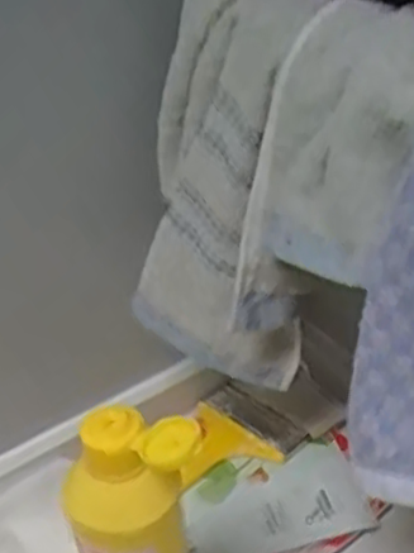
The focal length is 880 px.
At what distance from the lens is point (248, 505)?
2.002 feet

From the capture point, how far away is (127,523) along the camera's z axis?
37.6 cm

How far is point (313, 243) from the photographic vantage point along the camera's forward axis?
1.323 feet

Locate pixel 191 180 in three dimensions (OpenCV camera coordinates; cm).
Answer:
(-0.8, -5.1, 48.4)

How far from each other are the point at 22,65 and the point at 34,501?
0.30m

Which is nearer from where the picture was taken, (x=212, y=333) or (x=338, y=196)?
(x=338, y=196)

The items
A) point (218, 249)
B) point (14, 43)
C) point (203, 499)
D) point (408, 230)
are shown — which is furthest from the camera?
point (203, 499)

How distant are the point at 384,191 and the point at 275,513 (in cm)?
30.3

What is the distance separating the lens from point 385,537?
1.918 ft

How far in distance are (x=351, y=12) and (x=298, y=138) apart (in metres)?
0.06

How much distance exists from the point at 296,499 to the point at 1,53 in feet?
1.17

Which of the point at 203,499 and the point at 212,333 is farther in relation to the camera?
the point at 203,499

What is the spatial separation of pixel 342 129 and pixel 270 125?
0.05 m

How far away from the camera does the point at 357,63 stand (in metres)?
0.38

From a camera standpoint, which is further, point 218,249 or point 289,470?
point 289,470

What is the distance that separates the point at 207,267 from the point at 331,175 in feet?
0.41

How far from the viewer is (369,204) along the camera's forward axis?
38.5cm

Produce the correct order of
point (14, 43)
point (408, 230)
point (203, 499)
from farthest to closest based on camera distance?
point (203, 499) > point (14, 43) > point (408, 230)

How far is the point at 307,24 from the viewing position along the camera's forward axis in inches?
16.07

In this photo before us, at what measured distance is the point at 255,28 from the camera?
0.44 meters

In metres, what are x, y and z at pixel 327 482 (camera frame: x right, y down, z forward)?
(0.086, 0.147, 0.614)

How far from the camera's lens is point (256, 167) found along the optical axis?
43.3 centimetres

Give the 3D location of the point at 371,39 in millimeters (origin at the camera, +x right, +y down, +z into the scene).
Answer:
(69, -99, 383)
